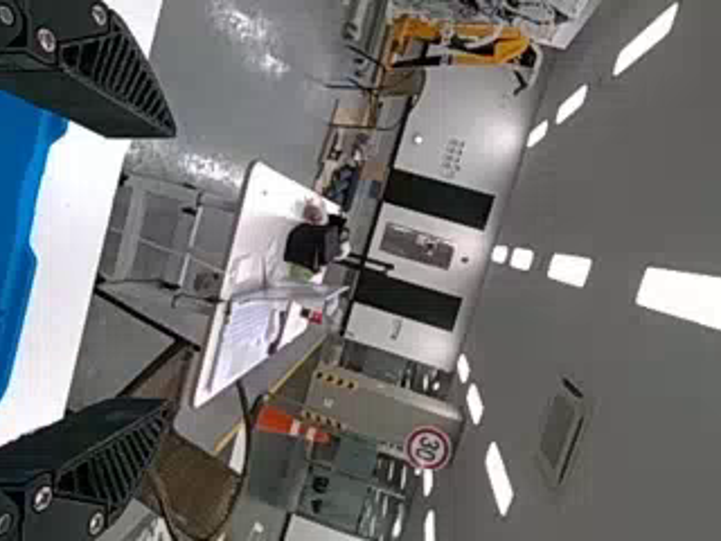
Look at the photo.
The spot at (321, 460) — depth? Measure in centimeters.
972.4 centimeters.
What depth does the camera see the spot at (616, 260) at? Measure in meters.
It's roughly 4.110 meters from the lens.
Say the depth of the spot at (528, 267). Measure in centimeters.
Around 686.8 centimeters.
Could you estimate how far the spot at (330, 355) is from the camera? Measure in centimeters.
Somewhere near 964.9 centimeters.
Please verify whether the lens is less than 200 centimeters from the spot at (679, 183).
no
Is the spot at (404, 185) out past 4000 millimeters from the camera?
yes
